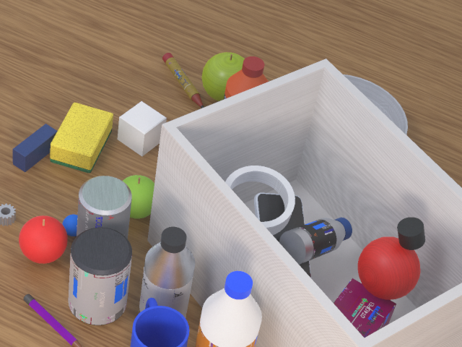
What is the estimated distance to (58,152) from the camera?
158.4cm

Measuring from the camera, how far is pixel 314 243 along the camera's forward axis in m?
1.42

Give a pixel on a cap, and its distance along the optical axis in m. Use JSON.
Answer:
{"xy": [411, 233], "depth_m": 1.355}

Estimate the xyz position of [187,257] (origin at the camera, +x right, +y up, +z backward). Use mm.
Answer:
(-52, -101, -1356)

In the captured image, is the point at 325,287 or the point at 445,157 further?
the point at 445,157

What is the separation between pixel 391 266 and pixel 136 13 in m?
0.71

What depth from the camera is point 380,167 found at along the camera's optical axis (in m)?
1.46

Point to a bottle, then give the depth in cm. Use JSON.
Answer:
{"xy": [168, 272], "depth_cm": 134.8}

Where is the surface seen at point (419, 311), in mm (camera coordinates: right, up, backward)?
(204, -149, -1228)

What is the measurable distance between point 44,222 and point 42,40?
0.43m

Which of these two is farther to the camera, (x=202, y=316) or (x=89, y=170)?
(x=89, y=170)

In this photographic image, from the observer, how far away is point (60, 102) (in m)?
1.69

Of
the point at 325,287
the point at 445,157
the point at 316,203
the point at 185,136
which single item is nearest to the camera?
the point at 185,136

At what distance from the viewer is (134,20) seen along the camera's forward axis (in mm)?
1840

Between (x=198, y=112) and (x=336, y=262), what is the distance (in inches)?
12.12

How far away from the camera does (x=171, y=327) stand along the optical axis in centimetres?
134.9

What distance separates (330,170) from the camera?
155.9 cm

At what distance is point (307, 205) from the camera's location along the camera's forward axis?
1608 millimetres

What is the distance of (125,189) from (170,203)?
0.193 ft
